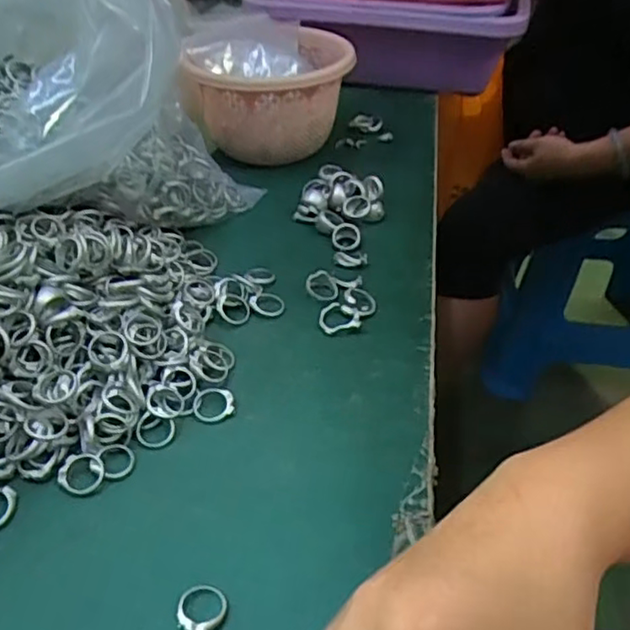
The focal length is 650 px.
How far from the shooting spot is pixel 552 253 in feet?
3.83

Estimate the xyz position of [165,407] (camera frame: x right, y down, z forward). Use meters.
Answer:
(-0.081, 0.050, 0.351)

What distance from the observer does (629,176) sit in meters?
0.90

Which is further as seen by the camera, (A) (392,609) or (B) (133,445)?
(B) (133,445)

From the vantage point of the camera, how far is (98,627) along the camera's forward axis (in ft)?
0.86

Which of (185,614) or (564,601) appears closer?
(564,601)

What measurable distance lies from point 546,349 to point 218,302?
940 millimetres

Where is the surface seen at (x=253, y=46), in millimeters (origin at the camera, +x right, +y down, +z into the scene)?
(-53, -235, 569)

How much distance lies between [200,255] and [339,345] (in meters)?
0.13

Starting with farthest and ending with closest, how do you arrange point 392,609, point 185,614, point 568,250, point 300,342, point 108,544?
point 568,250
point 300,342
point 108,544
point 185,614
point 392,609

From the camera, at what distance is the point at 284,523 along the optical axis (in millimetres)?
302

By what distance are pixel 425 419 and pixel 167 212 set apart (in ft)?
0.79

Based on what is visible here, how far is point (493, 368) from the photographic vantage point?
4.055 feet

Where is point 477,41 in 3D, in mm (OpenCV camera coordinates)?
(156, -261, 621)

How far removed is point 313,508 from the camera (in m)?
0.31

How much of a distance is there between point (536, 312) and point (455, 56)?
0.77 m

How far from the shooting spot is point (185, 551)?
0.29 meters

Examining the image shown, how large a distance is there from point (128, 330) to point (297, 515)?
137 millimetres

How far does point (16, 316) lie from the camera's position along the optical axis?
1.104ft

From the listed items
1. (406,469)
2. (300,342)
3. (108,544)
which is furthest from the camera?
(300,342)

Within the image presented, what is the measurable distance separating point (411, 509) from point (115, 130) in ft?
0.79

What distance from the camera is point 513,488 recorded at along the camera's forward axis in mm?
230
